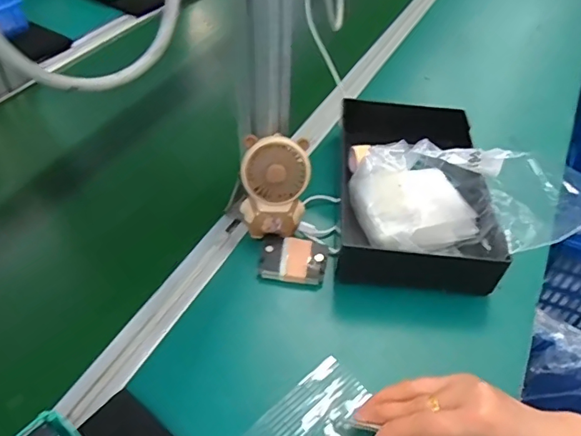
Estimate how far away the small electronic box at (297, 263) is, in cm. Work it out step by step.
Opposite edges: (261, 254), (326, 266)
Actual span ≈ 7.0 cm
Span in pixels = √((326 - 261)² + (266 - 254)²) = 66 px
Focal length ≈ 490 px
Distance from the camera = focal length · actual span / span in pixels = 490 · 7.0 / 66 = 52.0 cm
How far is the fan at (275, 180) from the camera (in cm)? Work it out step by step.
Opposite edges: (275, 133), (275, 234)
Actual span ≈ 10.7 cm
Span in pixels = 234 - 133 = 101 px
Distance from the camera = focal length · actual span / span in pixels = 490 · 10.7 / 101 = 51.9 cm
